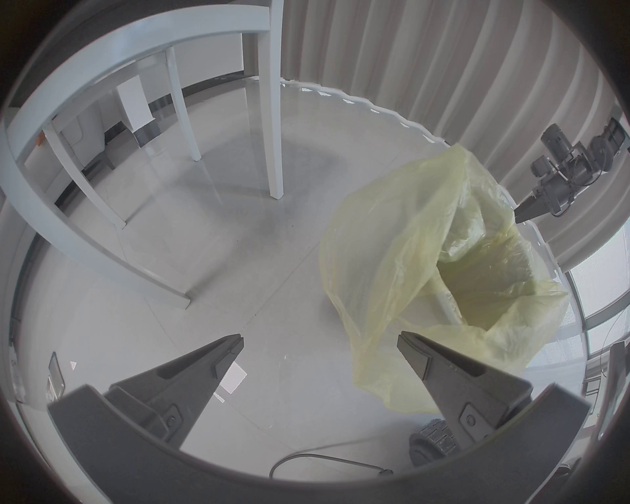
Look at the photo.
Comparing the spot at pixel (233, 393) and the spot at pixel (348, 105), the smaller distance from the camera belongs to the spot at pixel (233, 393).
In the comparison between the spot at pixel (185, 118) and the spot at pixel (168, 321), the closer to the camera is the spot at pixel (168, 321).
Of the spot at pixel (175, 332) and the spot at pixel (254, 405), the one nearer the lens is the spot at pixel (254, 405).
The distance between the lens and the spot at pixel (205, 258) is 33.4 cm.
From the spot at pixel (175, 332) to the spot at pixel (254, 405) it is 20.4 cm.
The distance from the spot at pixel (168, 321) to the spot at pixel (205, 258) is 15.6 cm.
The 3D distance between the spot at pixel (185, 118) and the spot at pixel (348, 105) comes to 98.4 cm.
